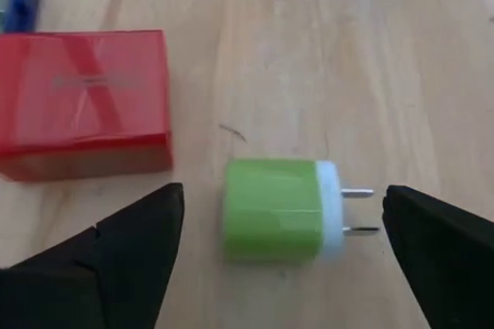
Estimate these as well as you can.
Q1. If a horizontal line sweeps down the photo from its top edge, which would it touch first, the red plug at column 73, row 103 or the small green plug at column 277, row 208?
A1. the red plug

Q2. Seen from the reverse side of a transparent slide of this photo, which side of the red plug at column 73, row 103 is the small green plug at column 277, row 208 on: right or left?
A2. left

Q3. Using column numbers that increase to the right, is the column of the red plug at column 73, row 103 the bigger number compared with the small green plug at column 277, row 208?
A3. no

